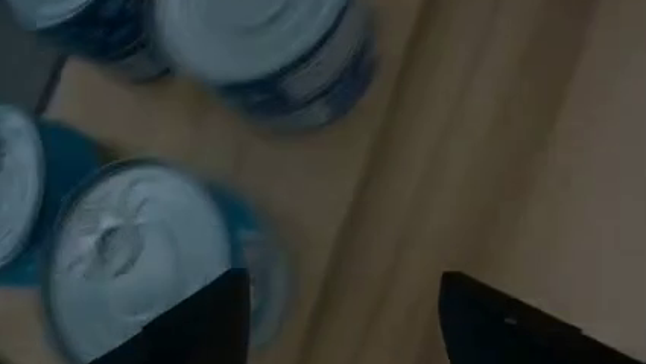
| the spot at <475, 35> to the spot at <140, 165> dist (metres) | 0.181 |
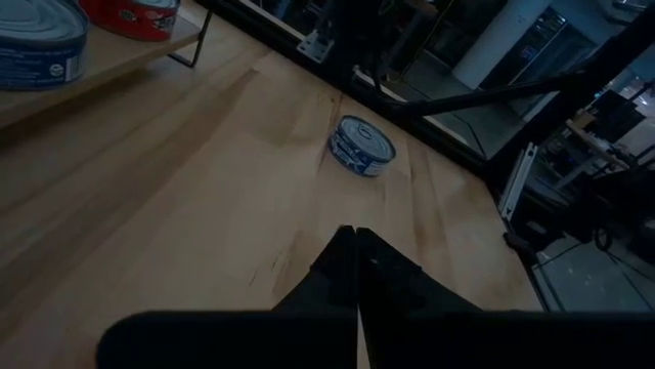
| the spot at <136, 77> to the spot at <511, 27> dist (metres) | 5.348 |
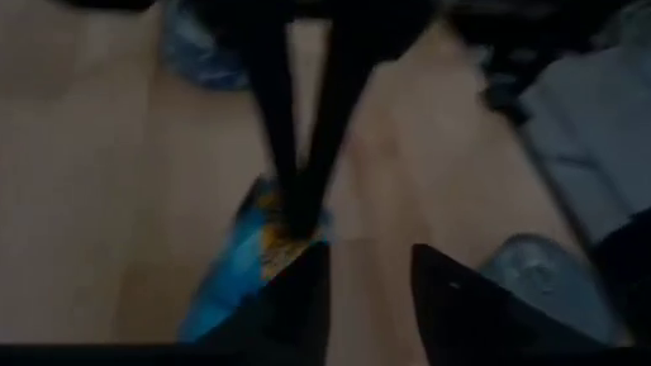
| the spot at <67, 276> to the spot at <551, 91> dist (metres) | 2.947 |
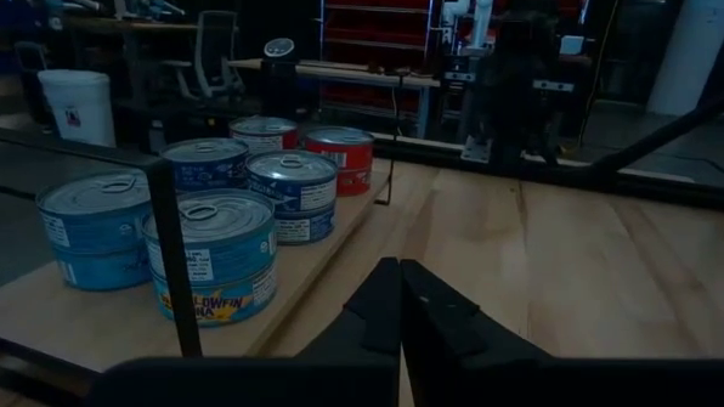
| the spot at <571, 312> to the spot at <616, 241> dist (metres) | 0.197 |
